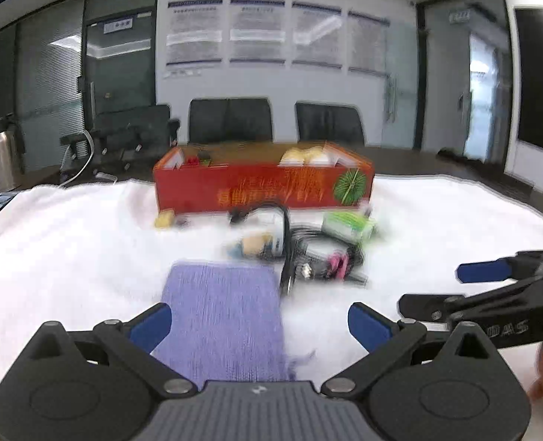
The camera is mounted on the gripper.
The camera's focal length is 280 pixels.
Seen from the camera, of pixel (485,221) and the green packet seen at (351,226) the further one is pixel (485,221).
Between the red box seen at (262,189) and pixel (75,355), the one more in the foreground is pixel (75,355).
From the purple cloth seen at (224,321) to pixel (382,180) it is 0.481 m.
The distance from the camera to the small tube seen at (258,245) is 0.293 m.
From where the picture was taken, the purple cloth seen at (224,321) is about 0.195 m away.
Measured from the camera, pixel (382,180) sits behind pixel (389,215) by 0.154 m.
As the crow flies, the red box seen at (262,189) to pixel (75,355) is 0.339 m.
